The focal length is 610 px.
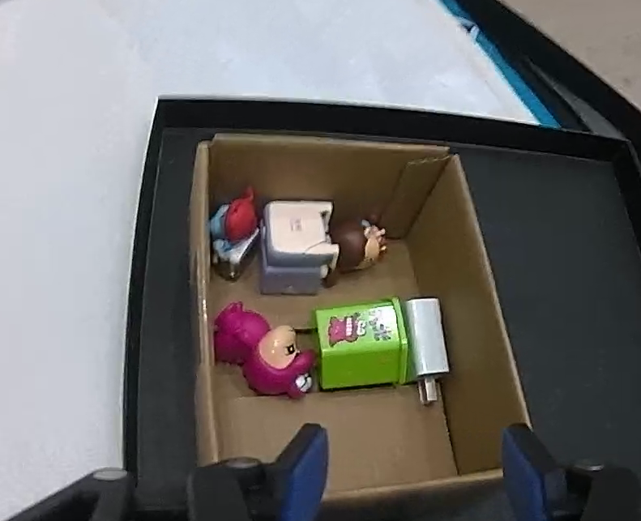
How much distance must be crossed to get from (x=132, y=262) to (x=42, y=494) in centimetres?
15.5

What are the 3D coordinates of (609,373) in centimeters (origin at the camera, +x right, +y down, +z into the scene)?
(21.9, 8.5, 41.5)

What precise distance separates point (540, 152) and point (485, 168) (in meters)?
0.064

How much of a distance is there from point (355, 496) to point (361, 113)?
31.3 cm

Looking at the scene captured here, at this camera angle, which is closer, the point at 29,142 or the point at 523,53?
the point at 29,142

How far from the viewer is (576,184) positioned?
19.87 inches

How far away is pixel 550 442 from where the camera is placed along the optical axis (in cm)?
37.8

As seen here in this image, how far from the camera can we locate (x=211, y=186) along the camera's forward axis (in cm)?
36.2

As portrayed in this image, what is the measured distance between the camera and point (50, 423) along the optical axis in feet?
1.095

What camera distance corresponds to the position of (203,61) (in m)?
0.502

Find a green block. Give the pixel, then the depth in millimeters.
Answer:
[361,343], 336 millimeters

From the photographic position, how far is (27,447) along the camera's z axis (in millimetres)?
323

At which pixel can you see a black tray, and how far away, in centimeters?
(595, 322), 43.6 centimeters

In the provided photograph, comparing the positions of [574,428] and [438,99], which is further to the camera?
[438,99]

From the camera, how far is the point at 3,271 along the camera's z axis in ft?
1.234

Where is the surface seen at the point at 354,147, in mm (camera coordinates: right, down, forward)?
(19, -68, 356)

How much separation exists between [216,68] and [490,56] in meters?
0.284

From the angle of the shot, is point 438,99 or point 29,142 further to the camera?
point 438,99

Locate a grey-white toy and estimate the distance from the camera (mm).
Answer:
[299, 245], 365 mm

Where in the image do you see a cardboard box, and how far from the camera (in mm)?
(473, 273), 337 mm

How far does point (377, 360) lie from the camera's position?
34.0 cm
